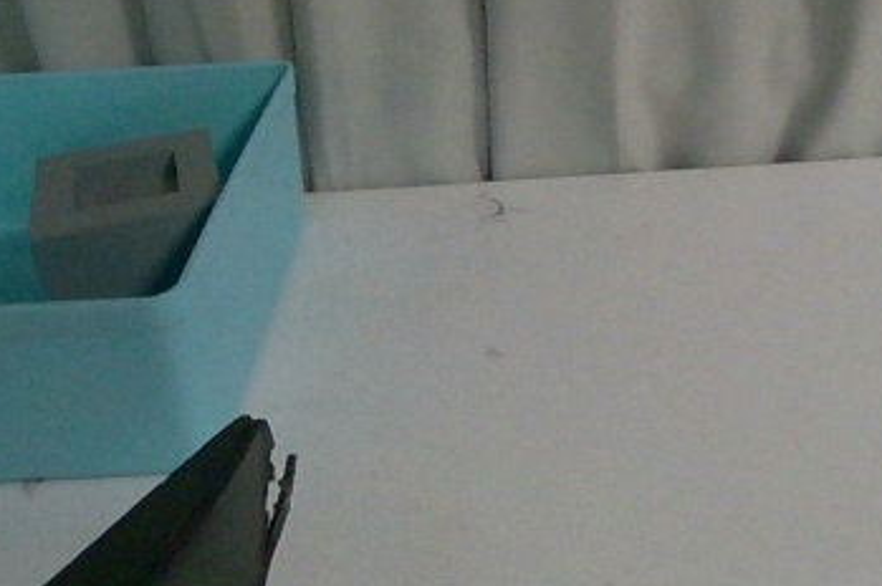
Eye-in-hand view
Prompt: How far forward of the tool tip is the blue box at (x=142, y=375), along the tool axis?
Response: 0.251m.

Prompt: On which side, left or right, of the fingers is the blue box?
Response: Left.

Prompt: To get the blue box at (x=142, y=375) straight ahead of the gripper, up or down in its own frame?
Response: Down.

